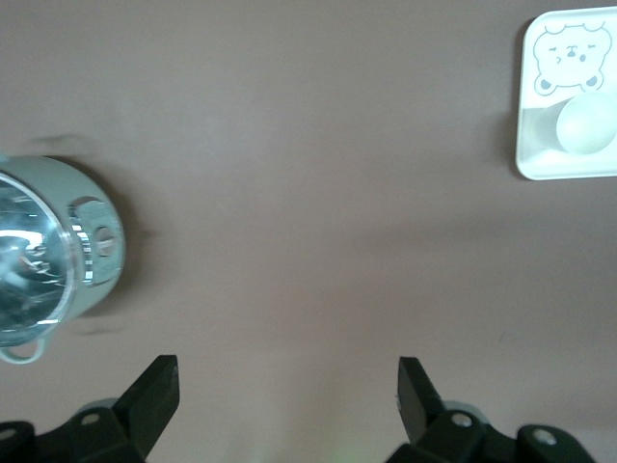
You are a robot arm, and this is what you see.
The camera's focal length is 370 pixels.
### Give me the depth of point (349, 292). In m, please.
about 0.599 m

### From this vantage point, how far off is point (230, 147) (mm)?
about 554 mm

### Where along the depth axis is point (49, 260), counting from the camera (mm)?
about 534 mm

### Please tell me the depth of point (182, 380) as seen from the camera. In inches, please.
about 25.4 in

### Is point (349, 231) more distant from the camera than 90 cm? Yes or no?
no

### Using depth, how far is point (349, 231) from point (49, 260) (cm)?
about 44.0 cm

